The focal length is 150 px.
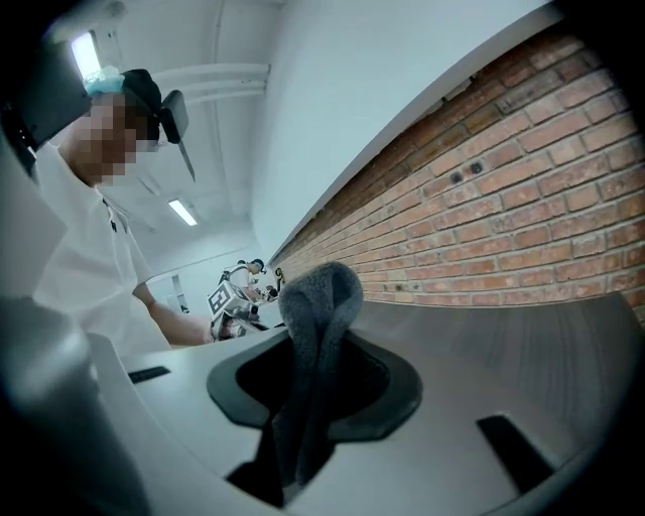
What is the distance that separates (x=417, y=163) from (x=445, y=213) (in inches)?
8.12

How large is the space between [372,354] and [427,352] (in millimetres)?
461

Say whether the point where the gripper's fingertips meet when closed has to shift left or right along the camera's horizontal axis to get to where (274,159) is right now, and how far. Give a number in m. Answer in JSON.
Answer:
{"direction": "left", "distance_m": 0.431}

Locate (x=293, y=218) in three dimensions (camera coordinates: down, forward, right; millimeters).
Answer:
(-303, 1256, -228)

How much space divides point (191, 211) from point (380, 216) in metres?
4.034

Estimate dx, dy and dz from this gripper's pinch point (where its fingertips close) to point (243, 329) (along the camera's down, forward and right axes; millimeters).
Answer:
(82, 133, -132)

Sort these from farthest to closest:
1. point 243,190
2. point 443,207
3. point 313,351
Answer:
point 243,190
point 443,207
point 313,351

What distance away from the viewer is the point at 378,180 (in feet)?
2.064

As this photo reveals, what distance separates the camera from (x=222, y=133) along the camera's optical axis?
5.089ft

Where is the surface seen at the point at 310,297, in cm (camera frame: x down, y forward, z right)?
(2.5, 8.4, -0.6)

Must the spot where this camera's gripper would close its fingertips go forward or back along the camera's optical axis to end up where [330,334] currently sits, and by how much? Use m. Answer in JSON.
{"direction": "back", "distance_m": 0.025}

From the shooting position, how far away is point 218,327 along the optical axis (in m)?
0.234

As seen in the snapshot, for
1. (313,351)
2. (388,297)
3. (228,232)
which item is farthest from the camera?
(228,232)

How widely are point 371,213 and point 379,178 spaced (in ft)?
0.564

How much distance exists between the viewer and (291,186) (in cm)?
111.9

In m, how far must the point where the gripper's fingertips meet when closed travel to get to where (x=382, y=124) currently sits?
0.584

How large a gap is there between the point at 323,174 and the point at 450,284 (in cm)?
76.8

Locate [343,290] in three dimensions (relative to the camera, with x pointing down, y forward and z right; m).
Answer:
(0.023, 0.091, 0.014)

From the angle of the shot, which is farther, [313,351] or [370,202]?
[370,202]

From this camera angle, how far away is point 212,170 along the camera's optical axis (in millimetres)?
2138

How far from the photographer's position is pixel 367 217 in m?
0.758

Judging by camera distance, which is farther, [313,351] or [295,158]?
[295,158]

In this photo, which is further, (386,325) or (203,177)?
(203,177)

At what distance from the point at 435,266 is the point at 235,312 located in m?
0.666

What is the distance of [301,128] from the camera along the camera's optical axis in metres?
0.764

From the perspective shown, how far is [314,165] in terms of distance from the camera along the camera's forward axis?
2.546 feet

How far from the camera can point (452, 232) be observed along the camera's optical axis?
0.426 meters
